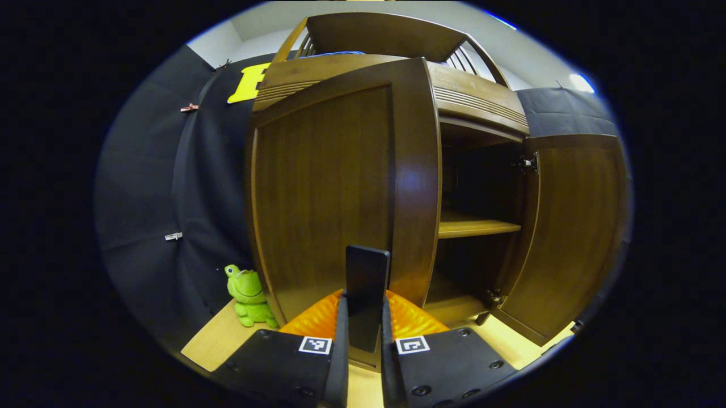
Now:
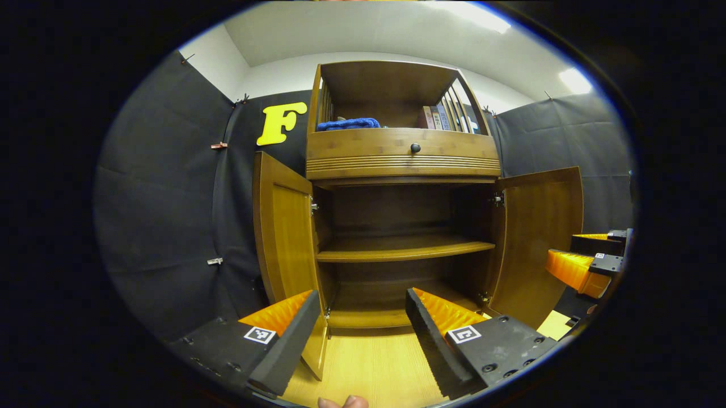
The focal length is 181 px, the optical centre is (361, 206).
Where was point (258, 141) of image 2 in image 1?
[230, 99]
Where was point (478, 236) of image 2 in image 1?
[493, 215]
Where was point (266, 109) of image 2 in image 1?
[245, 69]
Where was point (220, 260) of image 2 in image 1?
[178, 235]
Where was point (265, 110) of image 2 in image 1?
[244, 70]
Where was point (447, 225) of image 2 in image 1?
[447, 200]
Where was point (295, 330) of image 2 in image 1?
on the gripper
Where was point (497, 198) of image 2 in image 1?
[526, 162]
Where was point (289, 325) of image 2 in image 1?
on the gripper
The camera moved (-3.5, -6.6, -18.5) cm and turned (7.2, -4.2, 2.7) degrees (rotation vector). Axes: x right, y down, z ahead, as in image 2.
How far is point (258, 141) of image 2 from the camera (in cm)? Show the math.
Same point in image 1: (230, 99)
Lens distortion: too large to triangulate
Depth: about 86.3 cm
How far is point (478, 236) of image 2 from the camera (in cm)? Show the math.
Same point in image 1: (493, 215)
Lens distortion: too large to triangulate
Depth: about 54.9 cm
